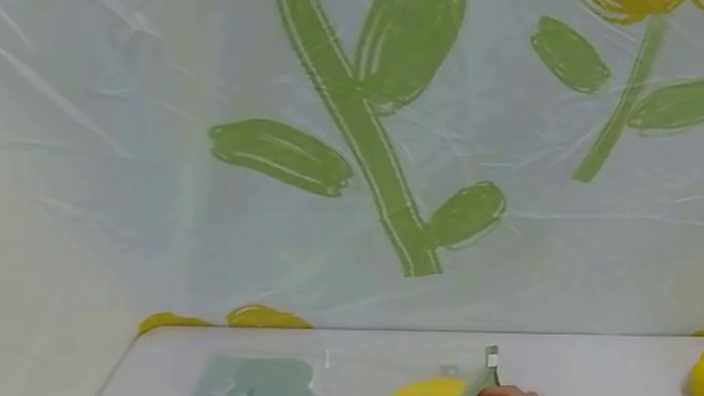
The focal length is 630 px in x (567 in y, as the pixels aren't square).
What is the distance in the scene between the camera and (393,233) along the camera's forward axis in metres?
0.610

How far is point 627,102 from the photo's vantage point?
47.1cm

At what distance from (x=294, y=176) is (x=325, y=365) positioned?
23.1cm

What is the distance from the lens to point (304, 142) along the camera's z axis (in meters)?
0.570

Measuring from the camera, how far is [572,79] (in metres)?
0.465

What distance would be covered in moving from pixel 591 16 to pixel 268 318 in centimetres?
49.6

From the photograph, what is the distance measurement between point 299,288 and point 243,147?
202 millimetres

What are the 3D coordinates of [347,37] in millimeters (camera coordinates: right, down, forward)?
(0, -131, 510)

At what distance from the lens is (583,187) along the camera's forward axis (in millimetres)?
527

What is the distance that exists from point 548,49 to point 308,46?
179mm

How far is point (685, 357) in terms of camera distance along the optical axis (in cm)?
60.5

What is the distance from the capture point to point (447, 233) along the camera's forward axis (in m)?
0.597

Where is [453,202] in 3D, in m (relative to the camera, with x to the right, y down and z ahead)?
(0.088, 0.003, 0.569)

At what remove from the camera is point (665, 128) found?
18.93 inches

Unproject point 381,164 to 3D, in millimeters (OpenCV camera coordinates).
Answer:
(26, -32, 567)

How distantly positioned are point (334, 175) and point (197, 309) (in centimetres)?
27.4

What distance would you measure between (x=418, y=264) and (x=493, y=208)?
4.38 inches

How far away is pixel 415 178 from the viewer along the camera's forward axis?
1.838 ft
